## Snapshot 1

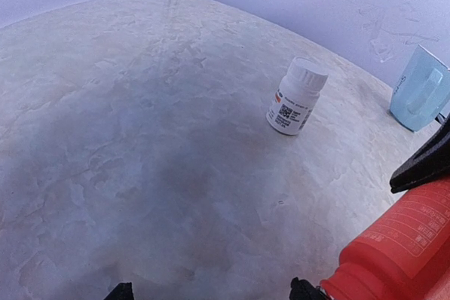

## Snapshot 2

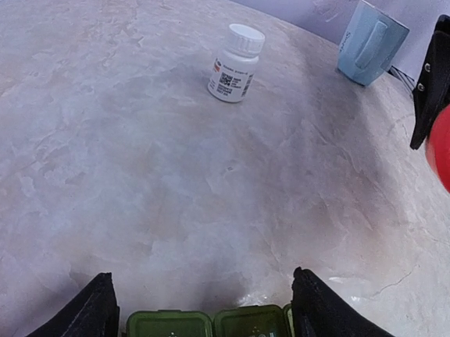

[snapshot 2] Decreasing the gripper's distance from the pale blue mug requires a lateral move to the right.
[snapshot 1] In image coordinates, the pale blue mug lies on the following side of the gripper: right.
